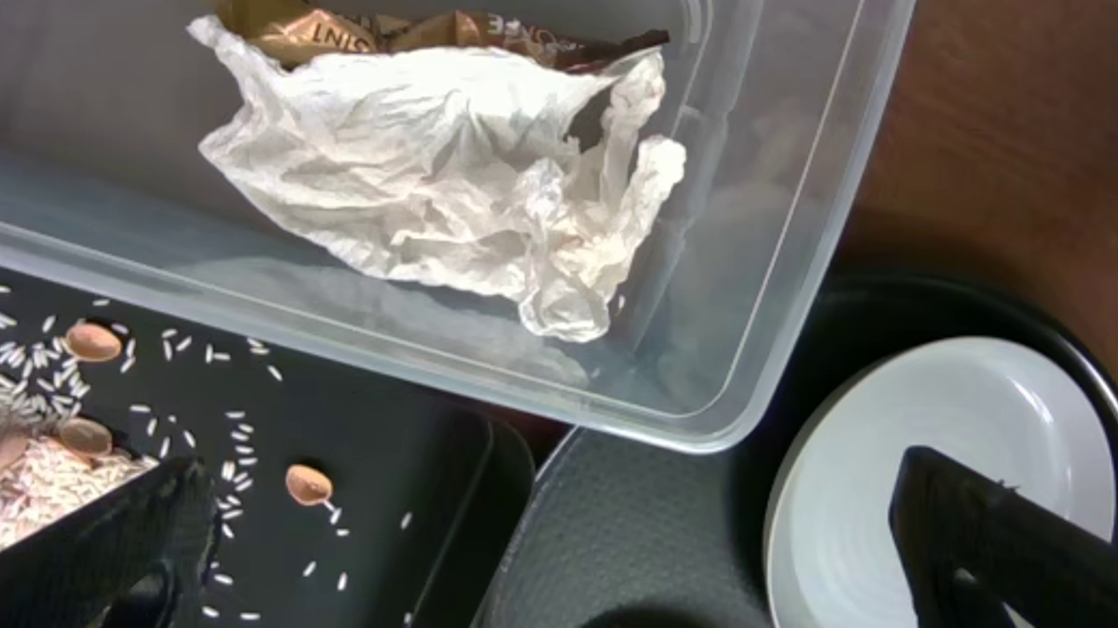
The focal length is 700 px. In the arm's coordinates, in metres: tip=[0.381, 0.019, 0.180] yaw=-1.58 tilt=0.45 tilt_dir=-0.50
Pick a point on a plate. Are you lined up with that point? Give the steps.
Plate: pixel (972, 398)
Where the gripper would land: (457, 303)
Offset right in the image ~ 0.249 m
Offset up in the image ~ -0.056 m
Image right, in the arm's axes = (cos(yaw), sin(yaw)) = (cos(-1.58), sin(-1.58)) = (-0.009, -1.000)
Image up, in the arm's axes = (-sin(yaw), cos(yaw)) = (1.000, -0.009)
Move = offset right * image right + offset up * image up = 0.249 * (-0.009, -1.000) + (-0.056) * (1.000, -0.009) = (-0.058, -0.248) m
Target = tip + move = (0.381, 0.019) + (-0.058, -0.248) = (0.323, -0.229) m
Length of the move = sqrt((-0.058)**2 + (-0.248)**2) = 0.255 m
Lined up (within 0.02 m)? 0.255 >= 0.02, so no
